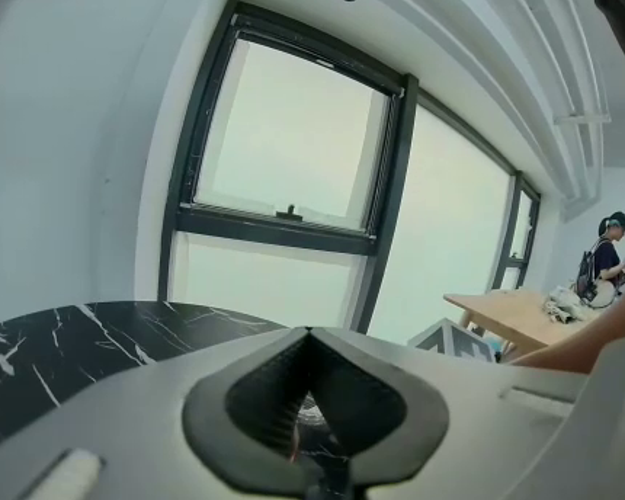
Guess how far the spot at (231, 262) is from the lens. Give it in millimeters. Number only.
873
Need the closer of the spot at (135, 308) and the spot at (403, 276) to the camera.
spot at (135, 308)
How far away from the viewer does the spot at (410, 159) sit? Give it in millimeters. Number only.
1063
